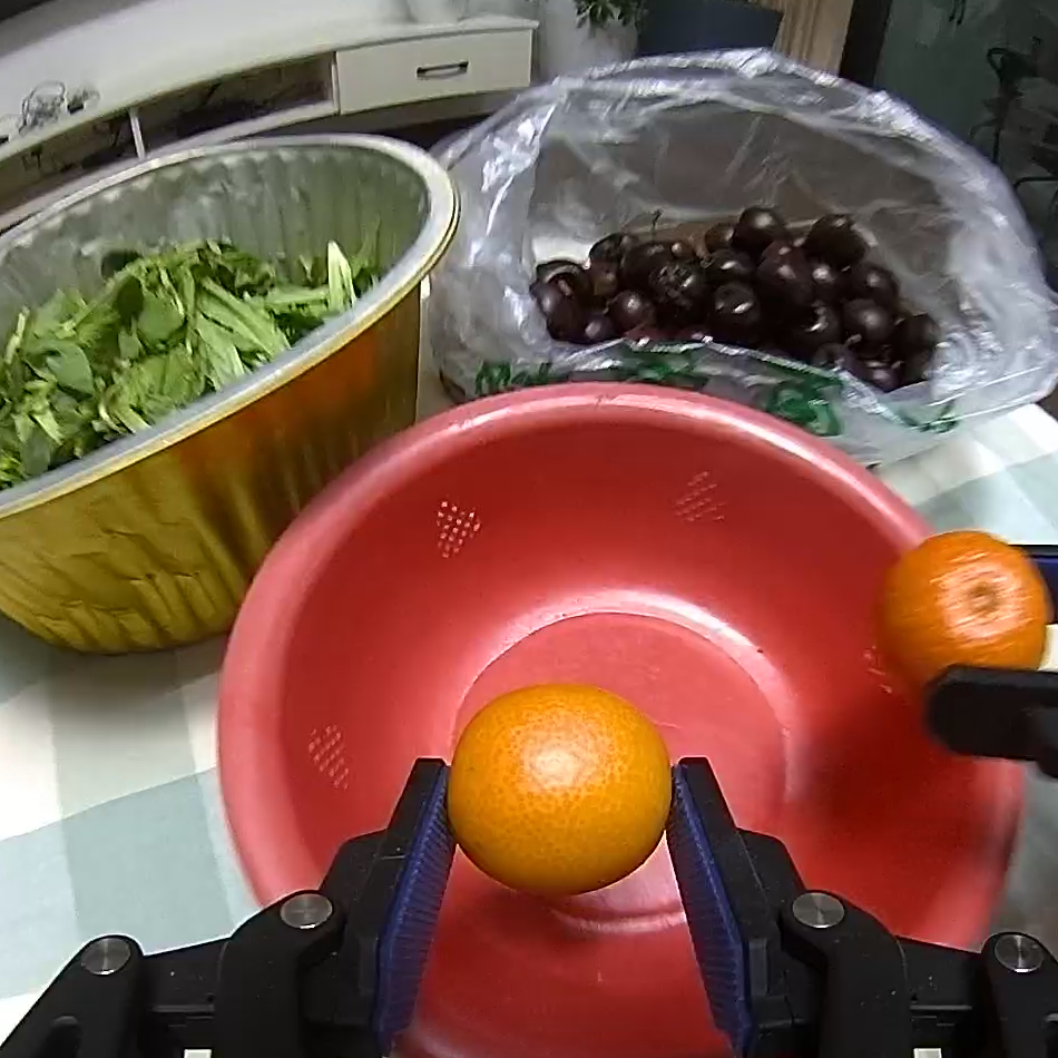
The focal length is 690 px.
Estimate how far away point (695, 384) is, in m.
0.21
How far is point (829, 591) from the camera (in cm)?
19.9
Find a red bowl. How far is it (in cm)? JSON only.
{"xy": [688, 557], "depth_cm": 22.2}
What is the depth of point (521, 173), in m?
0.20
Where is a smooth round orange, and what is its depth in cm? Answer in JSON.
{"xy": [558, 773], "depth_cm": 10.1}
